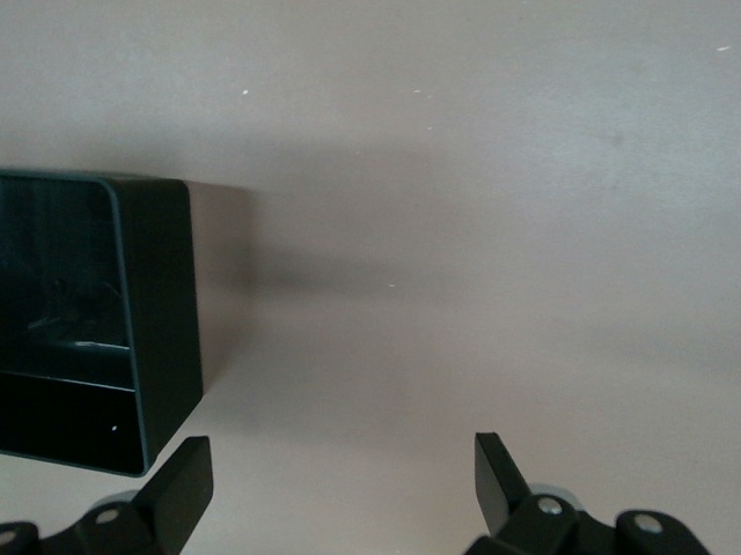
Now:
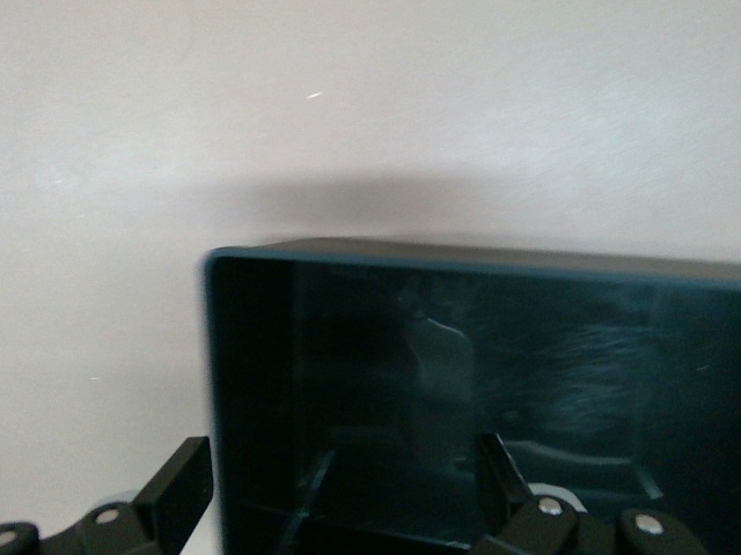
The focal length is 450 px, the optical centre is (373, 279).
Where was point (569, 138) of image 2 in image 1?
out of view
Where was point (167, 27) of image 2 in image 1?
out of view
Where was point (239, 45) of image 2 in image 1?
out of view
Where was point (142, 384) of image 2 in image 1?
[444, 299]
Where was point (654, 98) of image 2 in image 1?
out of view
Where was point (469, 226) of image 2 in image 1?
out of view
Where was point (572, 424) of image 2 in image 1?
out of view
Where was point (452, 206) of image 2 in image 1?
out of view
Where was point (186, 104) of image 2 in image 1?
[588, 38]
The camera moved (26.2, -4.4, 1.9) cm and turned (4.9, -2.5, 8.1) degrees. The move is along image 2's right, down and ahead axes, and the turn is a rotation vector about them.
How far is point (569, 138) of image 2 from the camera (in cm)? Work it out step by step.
In image 1: out of view, so can't triangulate
Depth by eye ≈ 25.4 cm
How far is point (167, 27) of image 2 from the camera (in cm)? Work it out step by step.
In image 1: out of view, so can't triangulate
Depth by eye ≈ 28.5 cm
